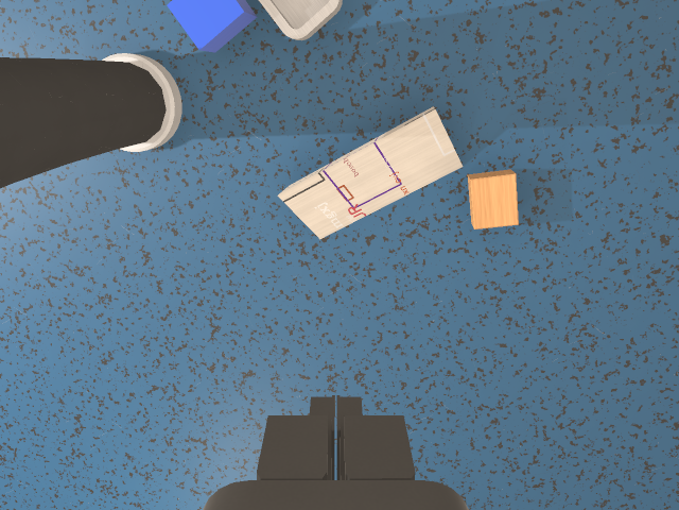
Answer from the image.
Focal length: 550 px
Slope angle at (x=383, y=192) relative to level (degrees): 39°
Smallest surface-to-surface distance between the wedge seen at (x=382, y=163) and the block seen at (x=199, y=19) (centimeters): 14.0cm
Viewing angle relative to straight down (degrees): 19°
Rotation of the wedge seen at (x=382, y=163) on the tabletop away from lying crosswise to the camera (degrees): 29°
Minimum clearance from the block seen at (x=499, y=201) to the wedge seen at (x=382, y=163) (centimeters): 0.9cm
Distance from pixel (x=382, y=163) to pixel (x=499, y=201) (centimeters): 11.0cm
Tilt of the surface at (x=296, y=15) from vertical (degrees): 90°
